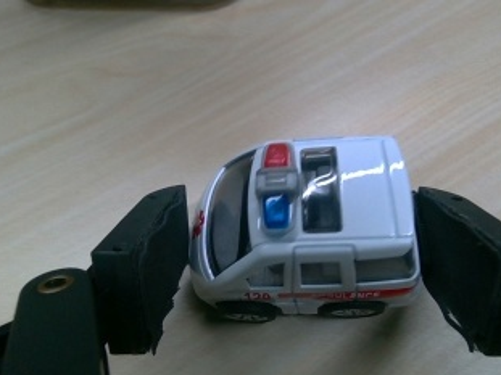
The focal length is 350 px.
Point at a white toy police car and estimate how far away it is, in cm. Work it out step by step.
Location: (303, 237)
Endpoints: (192, 234), (412, 224)
Size in the image = √((412 − 192)² + (234 − 224)²) = 220 px
True size ≈ 5.4 cm
Depth = focal length × true size / size in the image = 350 × 5.4 / 220 = 8.6 cm
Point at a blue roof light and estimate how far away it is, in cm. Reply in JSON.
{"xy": [276, 203], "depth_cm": 8.2}
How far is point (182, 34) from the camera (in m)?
0.170
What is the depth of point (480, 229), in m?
0.070
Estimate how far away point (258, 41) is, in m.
0.166
